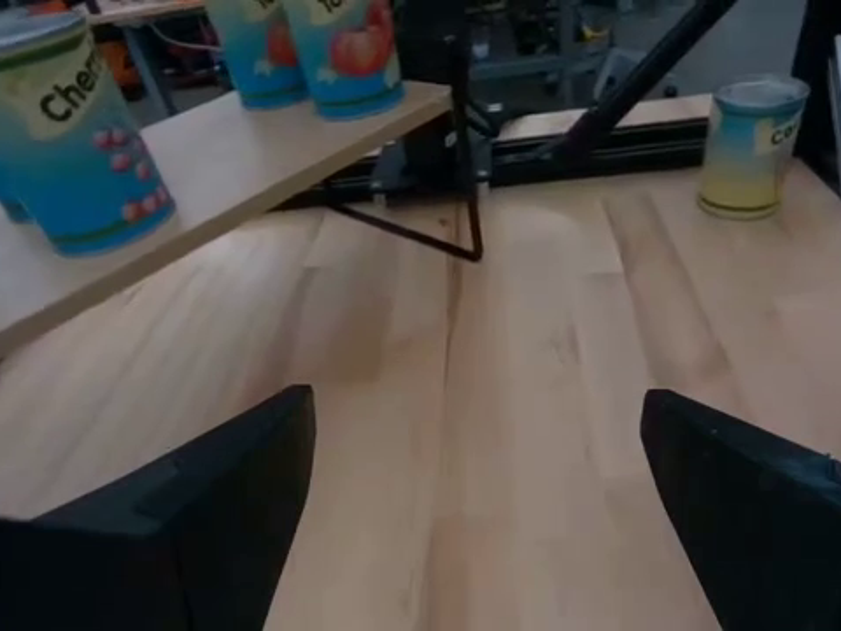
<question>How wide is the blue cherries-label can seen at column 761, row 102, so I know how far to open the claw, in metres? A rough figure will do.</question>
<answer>0.06 m</answer>
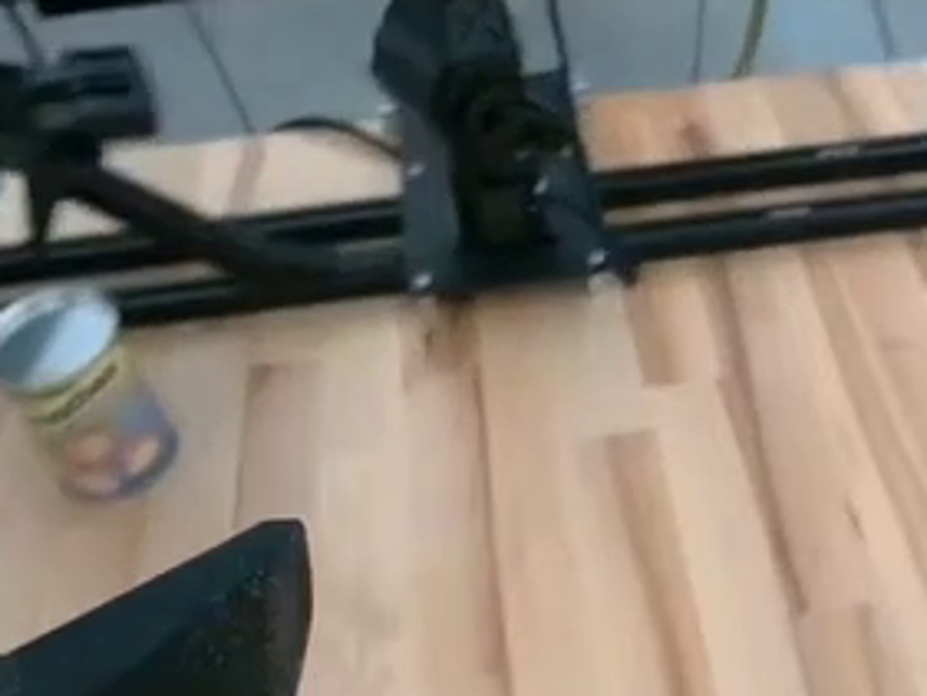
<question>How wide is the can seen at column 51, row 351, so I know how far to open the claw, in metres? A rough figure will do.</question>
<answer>0.06 m</answer>
